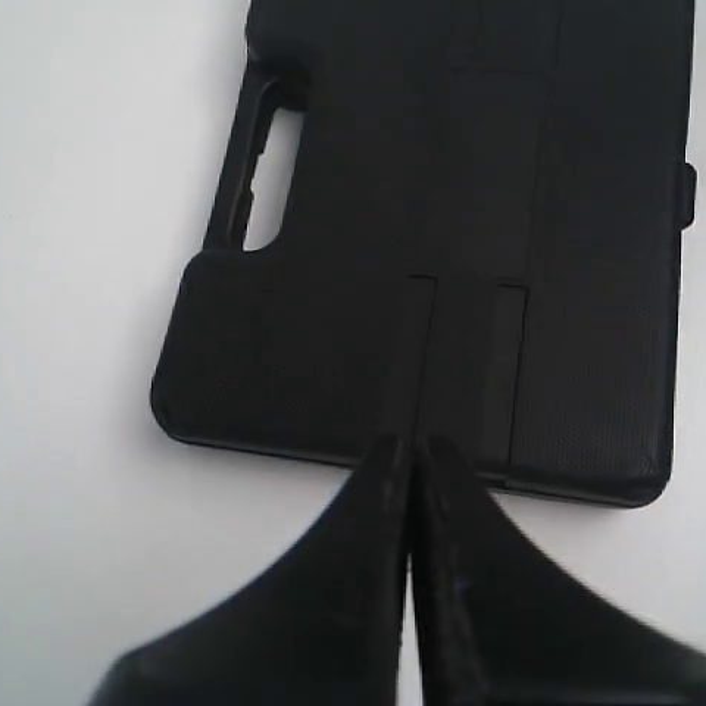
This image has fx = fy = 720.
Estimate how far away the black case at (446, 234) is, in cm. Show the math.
Real span ≈ 21.7 cm
Edges: (214, 214), (679, 255)
Span in pixels = √((679 − 214)² + (255 − 214)²) = 467 px
Distance = focal length × real span / span in pixels = 720 × 21.7 / 467 = 33.5 cm
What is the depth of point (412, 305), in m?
0.315
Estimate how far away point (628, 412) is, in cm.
29.3
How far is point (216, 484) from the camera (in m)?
0.348
